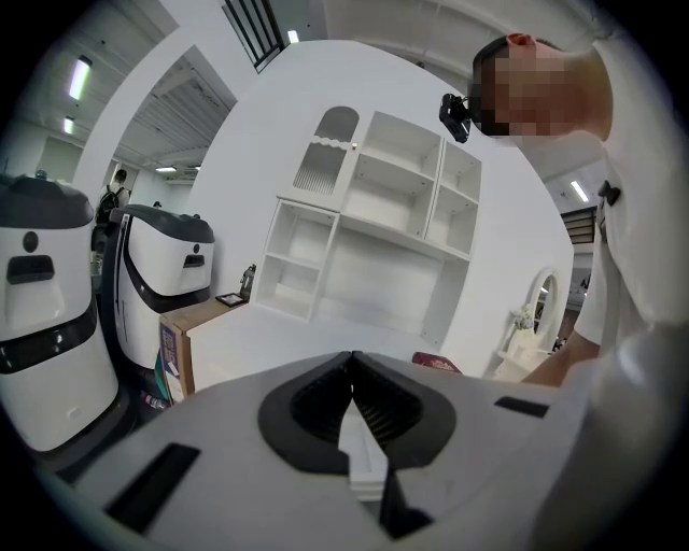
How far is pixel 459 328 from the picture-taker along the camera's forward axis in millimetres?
973

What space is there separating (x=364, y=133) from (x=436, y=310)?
103.4 cm

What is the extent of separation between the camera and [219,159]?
96.4cm

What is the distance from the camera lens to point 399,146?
860mm

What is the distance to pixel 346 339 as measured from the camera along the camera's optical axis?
2.155 ft

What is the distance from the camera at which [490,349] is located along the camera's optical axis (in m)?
0.994

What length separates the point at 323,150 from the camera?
64.1cm

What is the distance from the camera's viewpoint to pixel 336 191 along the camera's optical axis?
2.134 feet

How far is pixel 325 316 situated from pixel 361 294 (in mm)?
261

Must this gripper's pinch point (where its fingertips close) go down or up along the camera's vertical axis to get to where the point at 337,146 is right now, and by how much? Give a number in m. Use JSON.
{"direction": "up", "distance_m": 0.639}

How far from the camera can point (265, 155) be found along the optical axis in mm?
935

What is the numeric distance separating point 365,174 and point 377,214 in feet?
0.786

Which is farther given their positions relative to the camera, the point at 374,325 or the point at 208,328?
the point at 374,325

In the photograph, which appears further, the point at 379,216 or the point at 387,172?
the point at 379,216

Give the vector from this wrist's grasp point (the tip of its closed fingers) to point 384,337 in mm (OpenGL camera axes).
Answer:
(180, -276, -685)

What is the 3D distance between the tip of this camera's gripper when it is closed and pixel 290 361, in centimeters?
39.0

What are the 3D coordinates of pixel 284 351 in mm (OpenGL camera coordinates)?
(-191, -233, -441)

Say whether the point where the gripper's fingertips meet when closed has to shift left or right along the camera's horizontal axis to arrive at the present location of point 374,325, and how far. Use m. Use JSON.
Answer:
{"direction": "right", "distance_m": 0.147}

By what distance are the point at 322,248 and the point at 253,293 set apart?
47.2cm

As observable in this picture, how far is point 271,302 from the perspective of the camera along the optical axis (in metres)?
0.754

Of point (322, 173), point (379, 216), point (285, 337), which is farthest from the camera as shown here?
point (379, 216)

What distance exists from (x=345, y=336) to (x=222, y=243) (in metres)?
1.066

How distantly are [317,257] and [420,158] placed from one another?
942mm

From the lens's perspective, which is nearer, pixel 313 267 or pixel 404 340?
pixel 313 267

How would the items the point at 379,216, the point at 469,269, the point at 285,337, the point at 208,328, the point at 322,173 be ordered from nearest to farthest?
the point at 208,328 → the point at 285,337 → the point at 322,173 → the point at 469,269 → the point at 379,216

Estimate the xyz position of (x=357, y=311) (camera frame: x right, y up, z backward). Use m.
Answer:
(0.057, -0.225, -0.948)

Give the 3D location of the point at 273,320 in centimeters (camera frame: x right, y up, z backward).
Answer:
(-30.6, -19.2, -62.1)
